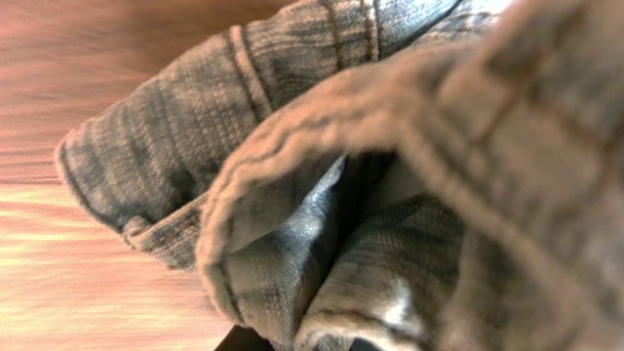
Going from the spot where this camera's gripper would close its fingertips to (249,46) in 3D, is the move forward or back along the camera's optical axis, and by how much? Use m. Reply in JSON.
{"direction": "back", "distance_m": 0.018}

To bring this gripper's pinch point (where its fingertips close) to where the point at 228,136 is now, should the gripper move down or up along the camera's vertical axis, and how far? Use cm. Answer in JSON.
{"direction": "up", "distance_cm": 4.4}

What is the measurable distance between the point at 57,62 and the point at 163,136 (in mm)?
33

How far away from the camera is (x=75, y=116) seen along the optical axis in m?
0.09

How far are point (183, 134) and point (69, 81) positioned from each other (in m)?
0.03

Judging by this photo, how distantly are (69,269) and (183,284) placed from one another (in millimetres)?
40

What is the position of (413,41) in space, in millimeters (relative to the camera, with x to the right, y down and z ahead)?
(26, -35, 81)

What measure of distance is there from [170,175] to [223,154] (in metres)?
0.01

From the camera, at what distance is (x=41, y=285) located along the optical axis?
0.377 feet

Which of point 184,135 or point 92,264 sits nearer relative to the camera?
point 184,135

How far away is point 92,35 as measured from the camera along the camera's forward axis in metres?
0.08

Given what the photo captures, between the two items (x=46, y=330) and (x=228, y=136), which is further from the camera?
(x=46, y=330)

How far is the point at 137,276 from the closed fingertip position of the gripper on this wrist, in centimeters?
6.7

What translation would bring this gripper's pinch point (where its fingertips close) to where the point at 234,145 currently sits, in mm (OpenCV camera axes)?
(-20, -42, -11)

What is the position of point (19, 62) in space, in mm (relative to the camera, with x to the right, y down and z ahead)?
(-75, -29, 80)

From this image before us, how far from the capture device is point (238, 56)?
3.03 inches

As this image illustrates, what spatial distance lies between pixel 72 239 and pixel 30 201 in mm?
17

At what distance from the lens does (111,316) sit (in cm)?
12.5

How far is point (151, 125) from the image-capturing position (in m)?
0.08

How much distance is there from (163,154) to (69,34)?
37 mm

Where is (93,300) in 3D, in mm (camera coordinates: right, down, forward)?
(-85, 48, 120)

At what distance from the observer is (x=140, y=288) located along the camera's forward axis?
11.9 centimetres

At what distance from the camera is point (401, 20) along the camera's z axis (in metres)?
0.08

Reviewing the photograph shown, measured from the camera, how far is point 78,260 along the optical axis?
11.1 cm
